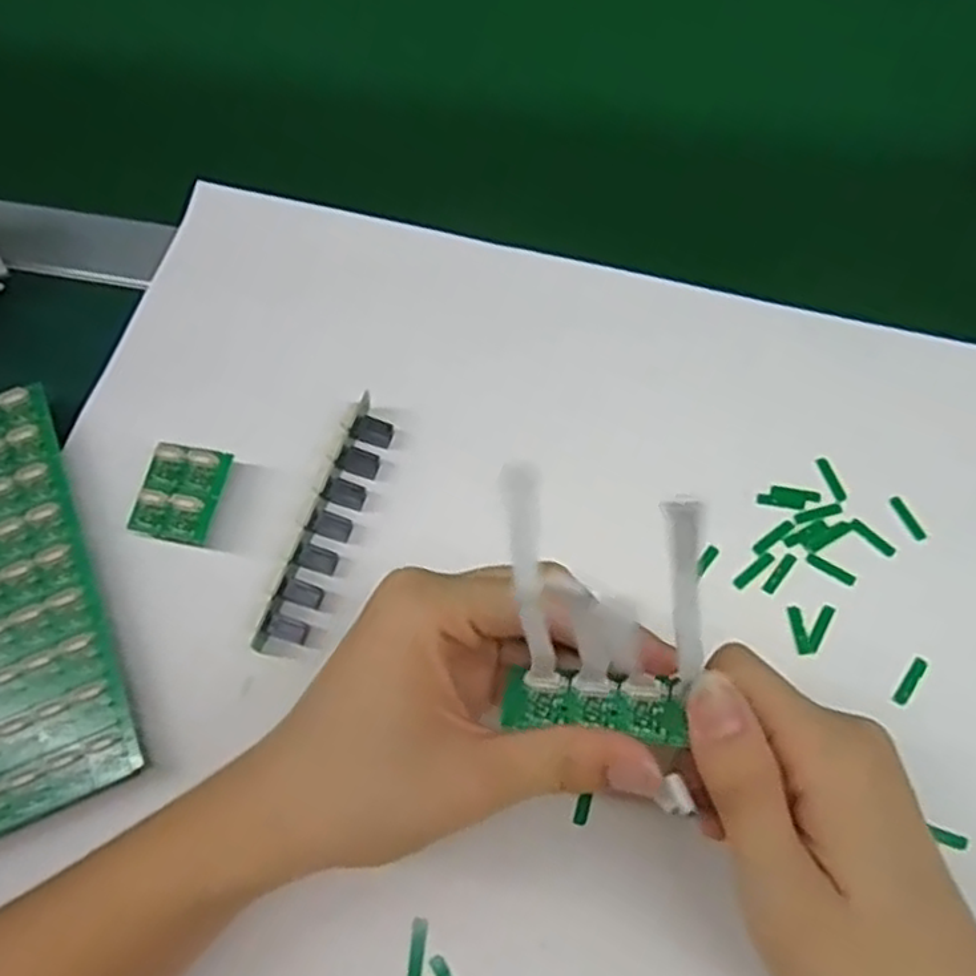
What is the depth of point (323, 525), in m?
0.365
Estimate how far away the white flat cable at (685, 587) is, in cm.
23.6
